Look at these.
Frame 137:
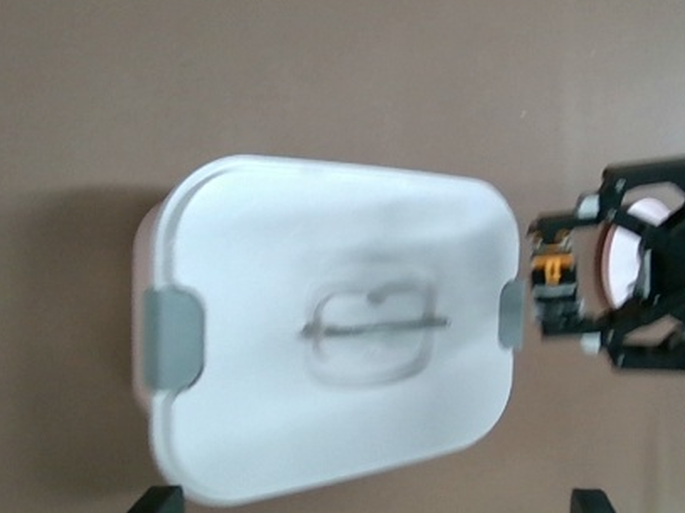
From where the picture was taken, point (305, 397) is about 47.5 centimeters away.
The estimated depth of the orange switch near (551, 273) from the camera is 43.6 centimeters.
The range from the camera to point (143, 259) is 49.5 centimeters.
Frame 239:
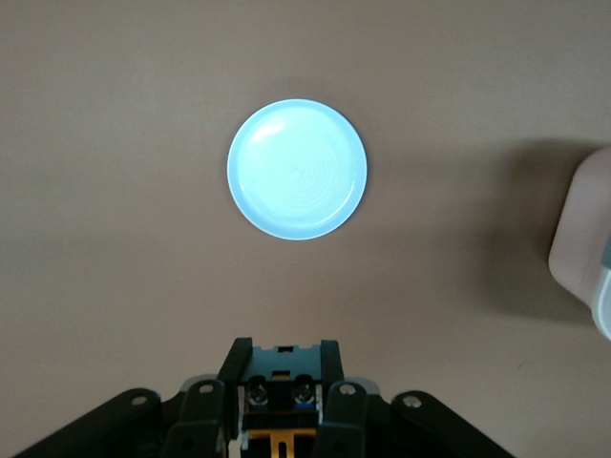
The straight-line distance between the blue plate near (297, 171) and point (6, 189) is 42.6 centimeters.
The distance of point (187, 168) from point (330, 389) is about 45.7 centimeters.
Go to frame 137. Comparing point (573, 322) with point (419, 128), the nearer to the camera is point (573, 322).
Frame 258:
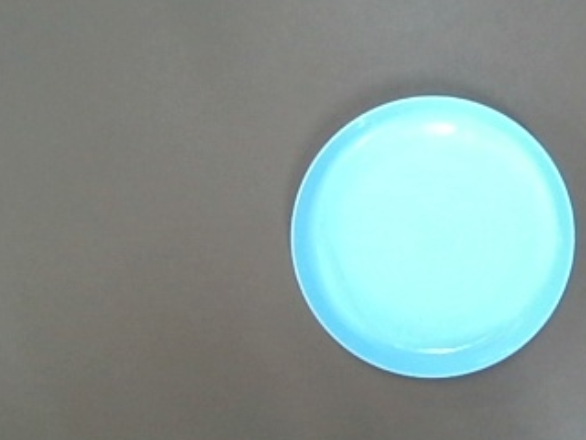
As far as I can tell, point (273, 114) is 49.1 centimeters from the camera.
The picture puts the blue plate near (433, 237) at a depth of 47.3 centimeters.
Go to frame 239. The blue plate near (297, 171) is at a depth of 50.5 centimeters.
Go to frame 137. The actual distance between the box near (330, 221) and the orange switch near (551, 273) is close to 16.1 centimeters.
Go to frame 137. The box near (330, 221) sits 47.7 centimeters from the camera.
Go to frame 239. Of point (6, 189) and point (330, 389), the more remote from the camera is point (6, 189).
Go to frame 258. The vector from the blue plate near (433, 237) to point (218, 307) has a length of 15.9 centimeters.
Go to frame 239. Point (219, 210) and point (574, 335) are 56.1 centimeters apart.
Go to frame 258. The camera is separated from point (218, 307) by 51.0 centimeters.
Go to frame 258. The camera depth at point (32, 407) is 54.3 centimeters.
